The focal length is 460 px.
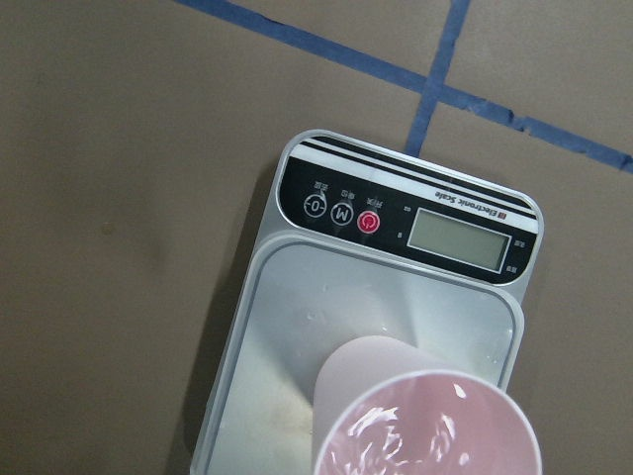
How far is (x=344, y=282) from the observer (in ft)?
0.75

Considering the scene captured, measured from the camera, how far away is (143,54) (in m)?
0.24

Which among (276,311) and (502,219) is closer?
(276,311)

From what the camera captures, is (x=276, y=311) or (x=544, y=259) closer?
(x=276, y=311)

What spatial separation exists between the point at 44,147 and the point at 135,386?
13.6cm

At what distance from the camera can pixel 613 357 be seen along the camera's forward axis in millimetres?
282

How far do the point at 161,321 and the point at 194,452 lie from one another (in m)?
0.07

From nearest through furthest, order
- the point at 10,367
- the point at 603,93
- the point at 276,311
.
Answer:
the point at 276,311 < the point at 10,367 < the point at 603,93

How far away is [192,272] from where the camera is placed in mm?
252

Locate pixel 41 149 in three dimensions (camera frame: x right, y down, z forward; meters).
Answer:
(-0.144, -0.047, 0.240)

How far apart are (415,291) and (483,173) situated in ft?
0.28

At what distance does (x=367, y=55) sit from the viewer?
9.98 inches

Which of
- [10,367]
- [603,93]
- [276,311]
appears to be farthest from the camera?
[603,93]

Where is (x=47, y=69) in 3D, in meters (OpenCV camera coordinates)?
(-0.139, -0.088, 0.237)

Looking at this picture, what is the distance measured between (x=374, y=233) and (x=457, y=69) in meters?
0.11

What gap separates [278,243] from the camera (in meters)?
0.22

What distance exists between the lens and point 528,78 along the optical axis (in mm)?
263

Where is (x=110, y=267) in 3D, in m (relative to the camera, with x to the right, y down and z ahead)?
(-0.111, 0.015, 0.248)

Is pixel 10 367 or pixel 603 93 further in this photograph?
pixel 603 93

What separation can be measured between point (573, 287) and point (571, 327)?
0.02 meters

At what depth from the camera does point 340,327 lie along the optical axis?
0.23 metres

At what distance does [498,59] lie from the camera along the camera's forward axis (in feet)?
0.85

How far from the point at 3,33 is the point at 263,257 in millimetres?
177
